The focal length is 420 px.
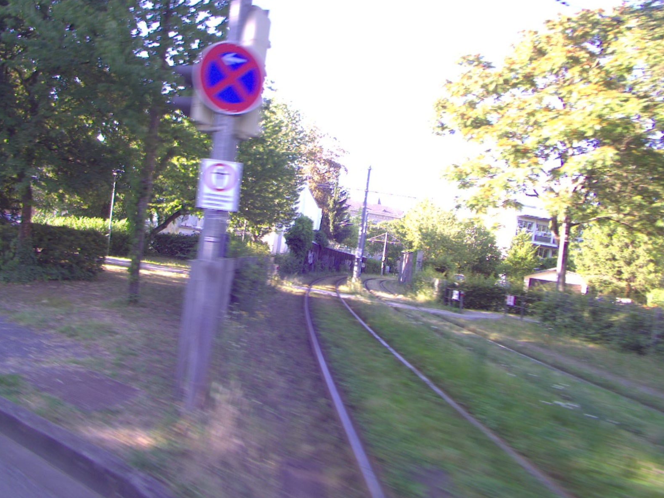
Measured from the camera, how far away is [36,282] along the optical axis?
28.2ft

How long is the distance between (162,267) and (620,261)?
3847 cm

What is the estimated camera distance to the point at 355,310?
44.8 feet

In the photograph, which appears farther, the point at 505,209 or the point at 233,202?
the point at 505,209

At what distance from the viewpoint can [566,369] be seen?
8.58m

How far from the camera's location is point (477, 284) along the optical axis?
21214 millimetres

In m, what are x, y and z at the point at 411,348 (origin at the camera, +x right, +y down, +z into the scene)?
(1.50, 1.83, 8.07)

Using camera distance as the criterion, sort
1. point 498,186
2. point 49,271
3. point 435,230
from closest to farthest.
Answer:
point 49,271 < point 498,186 < point 435,230

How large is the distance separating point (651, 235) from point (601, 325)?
1027cm

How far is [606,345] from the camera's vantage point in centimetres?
1183

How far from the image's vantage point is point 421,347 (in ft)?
26.1

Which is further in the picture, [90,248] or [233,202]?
[90,248]

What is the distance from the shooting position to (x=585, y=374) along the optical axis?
8.11 metres

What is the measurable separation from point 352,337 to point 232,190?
5.41m

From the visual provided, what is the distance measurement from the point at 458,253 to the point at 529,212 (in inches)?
1491

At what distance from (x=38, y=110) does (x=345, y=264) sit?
2137 inches

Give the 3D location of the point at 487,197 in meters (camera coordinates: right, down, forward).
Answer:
(6.26, -1.99, 17.34)

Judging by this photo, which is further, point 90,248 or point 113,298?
point 90,248

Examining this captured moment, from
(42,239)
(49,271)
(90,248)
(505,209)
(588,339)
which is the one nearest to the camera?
(49,271)

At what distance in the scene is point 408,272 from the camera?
32631 mm

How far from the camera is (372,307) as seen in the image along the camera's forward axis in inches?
585

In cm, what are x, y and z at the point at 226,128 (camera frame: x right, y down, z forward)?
(-90, -99, 353)

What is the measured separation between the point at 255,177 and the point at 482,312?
1165 cm
